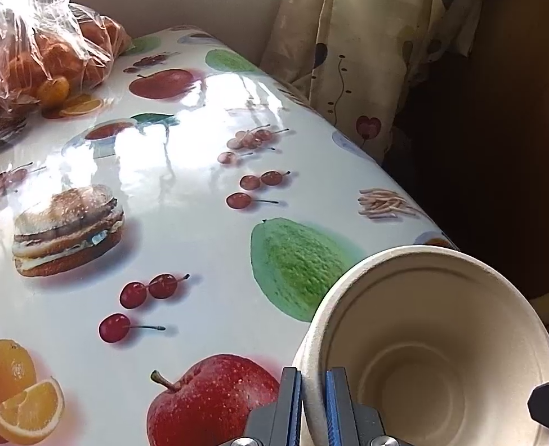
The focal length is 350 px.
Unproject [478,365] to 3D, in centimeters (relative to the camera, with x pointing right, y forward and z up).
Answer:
(11.0, 15.1, -7.3)

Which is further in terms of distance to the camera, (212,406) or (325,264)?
(325,264)

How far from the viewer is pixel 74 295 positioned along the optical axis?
196mm

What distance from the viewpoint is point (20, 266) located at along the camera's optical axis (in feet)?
0.66

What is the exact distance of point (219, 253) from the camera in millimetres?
242

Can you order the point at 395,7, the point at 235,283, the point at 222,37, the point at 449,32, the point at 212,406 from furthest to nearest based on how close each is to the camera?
the point at 449,32, the point at 222,37, the point at 395,7, the point at 235,283, the point at 212,406

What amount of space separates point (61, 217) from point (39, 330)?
0.10m

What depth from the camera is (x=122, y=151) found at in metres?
0.30

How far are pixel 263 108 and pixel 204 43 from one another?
22.7 cm

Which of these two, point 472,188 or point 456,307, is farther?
point 472,188

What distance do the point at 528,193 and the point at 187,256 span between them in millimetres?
854

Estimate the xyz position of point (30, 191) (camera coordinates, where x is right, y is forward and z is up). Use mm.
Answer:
(-214, 249, 39)

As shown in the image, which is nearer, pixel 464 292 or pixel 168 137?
pixel 464 292

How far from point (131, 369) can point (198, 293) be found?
66 mm

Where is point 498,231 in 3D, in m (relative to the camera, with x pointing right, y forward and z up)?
(0.603, 0.801, 0.001)

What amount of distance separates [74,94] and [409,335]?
1.422 ft

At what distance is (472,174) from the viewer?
835 millimetres

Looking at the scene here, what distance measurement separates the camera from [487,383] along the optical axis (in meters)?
0.14

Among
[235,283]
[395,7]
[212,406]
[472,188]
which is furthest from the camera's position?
[472,188]

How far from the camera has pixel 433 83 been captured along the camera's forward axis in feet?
2.83

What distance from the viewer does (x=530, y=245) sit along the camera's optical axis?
727mm

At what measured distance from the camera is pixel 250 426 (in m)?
0.08

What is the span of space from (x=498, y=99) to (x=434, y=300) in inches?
32.92
